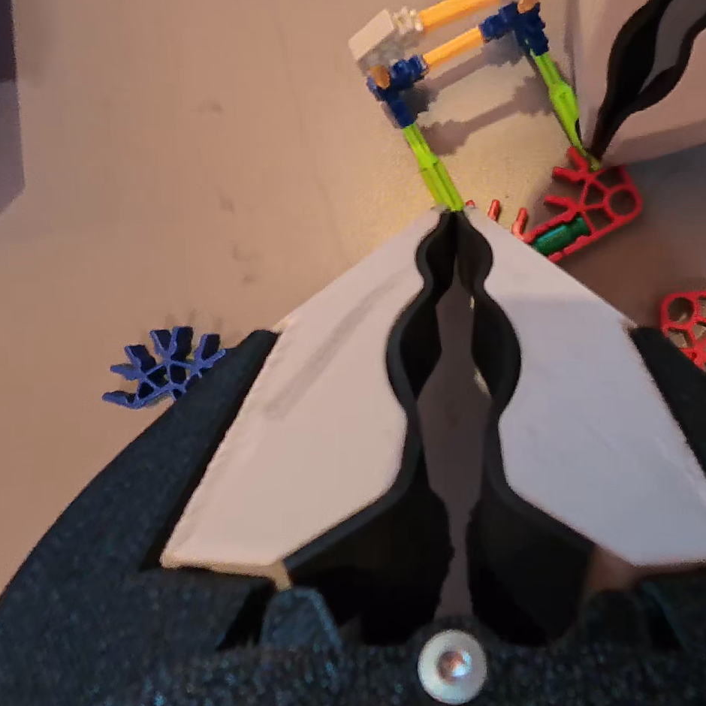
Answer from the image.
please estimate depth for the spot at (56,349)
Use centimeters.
In this image, the depth of the spot at (56,349) is roughly 18.5 centimeters.
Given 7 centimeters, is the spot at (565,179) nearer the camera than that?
no
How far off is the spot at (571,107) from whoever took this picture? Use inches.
The spot at (571,107) appears at a camera distance of 5.4 inches.
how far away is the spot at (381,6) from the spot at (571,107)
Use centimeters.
The spot at (571,107) and the spot at (381,6) are 5.9 centimeters apart.
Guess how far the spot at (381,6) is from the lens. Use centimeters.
The distance from the camera to the spot at (381,6) is 15.5 centimeters.
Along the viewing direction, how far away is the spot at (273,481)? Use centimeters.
Measured from the camera, the spot at (273,481) is 7.7 centimeters away.
